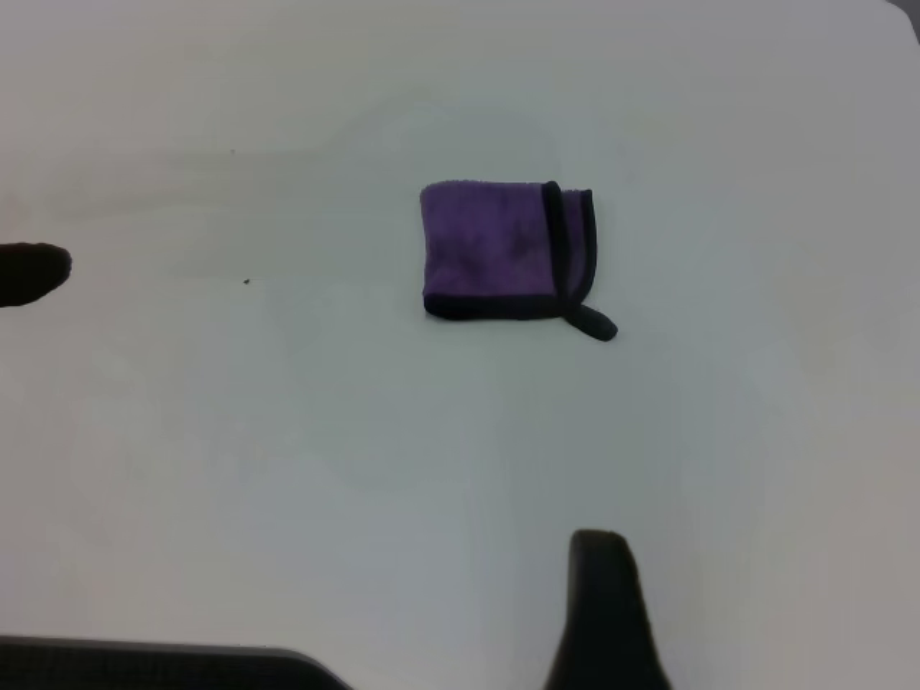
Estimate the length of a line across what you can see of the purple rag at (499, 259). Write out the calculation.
Real span ≈ 11.4 cm
Opposite edges: (427, 258), (596, 261)
Span in pixels = sqrt((596 - 427)^2 + (261 - 258)^2) = 169 px
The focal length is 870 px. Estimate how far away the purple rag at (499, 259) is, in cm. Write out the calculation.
Depth = focal length * real span / span in pixels = 870 * 11.4 / 169 = 58.7 cm
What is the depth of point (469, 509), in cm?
50.3
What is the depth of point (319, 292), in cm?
59.0
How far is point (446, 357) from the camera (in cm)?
56.0
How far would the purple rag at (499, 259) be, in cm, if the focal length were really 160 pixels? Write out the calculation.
Depth = focal length * real span / span in pixels = 160 * 11.4 / 169 = 10.8 cm
